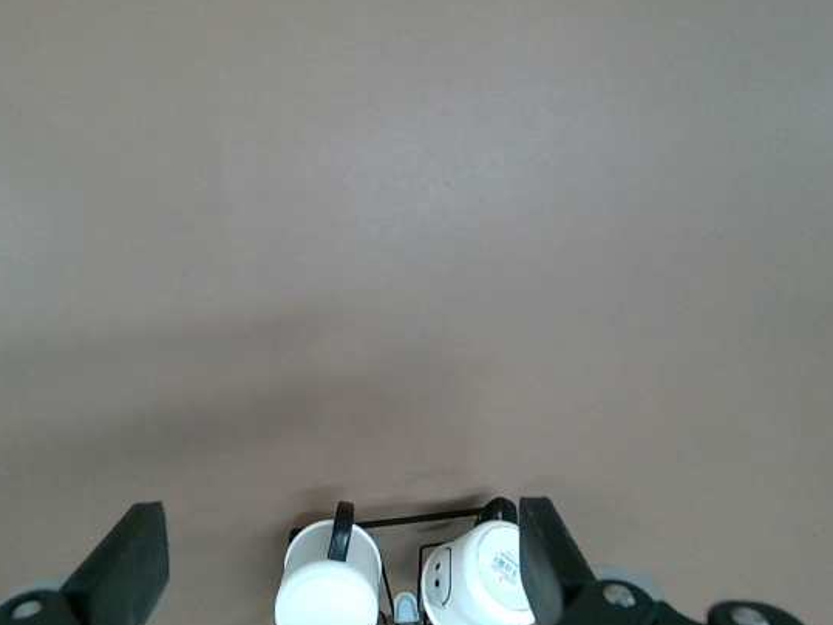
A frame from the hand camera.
L/R of the cup at (326, 607) w.r.t. gripper: left
Image-frame vertical shift to point the gripper at the cup at (326, 607): down
forward reach from the jaw tips to the cup at (326, 607): 30 cm
